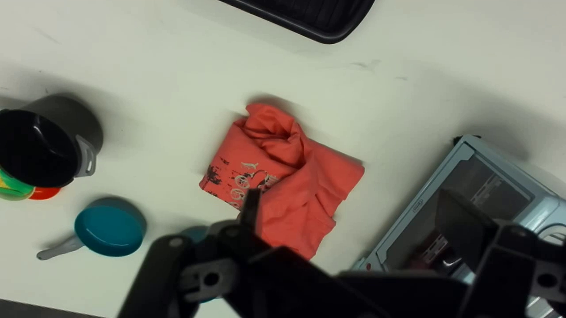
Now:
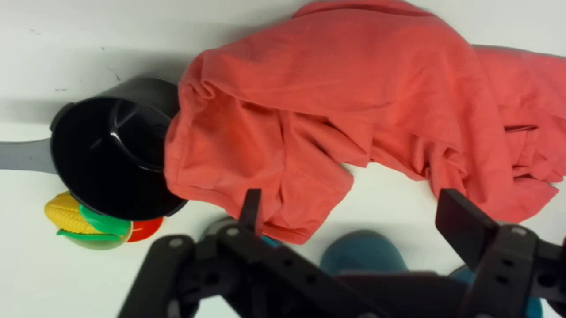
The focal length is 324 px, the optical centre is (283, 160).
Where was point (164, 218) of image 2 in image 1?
[60, 189]
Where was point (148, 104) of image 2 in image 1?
[56, 121]
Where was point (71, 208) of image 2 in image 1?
out of view
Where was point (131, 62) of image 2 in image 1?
[58, 84]
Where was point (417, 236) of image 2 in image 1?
hidden
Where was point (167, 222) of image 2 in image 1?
[61, 192]
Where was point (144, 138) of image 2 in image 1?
[57, 132]
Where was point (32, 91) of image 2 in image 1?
out of view
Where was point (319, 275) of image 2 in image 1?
on the gripper
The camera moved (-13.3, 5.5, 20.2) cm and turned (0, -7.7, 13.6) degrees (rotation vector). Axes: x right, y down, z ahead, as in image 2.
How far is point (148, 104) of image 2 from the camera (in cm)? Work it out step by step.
Match in image 1: (56, 121)
Lens distortion: small
With the camera's turn undone = (56, 121) rotated by (0, 7.7, -13.6) degrees = (113, 169)
Disparity in y = 169 - 104 = 65 px
Pixels from centre = 169 - 160 = 9 px
Depth = (focal length * move down - pixels from centre * move ahead) / disparity = (324 * 5.5 - 9 * 20.2) / 65 = (1782 - 181.8) / 65 = 1600.2 / 65 = 24.6 cm
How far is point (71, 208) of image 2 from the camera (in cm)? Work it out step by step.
Match in image 1: out of view, so can't triangulate
Depth: about 31.4 cm
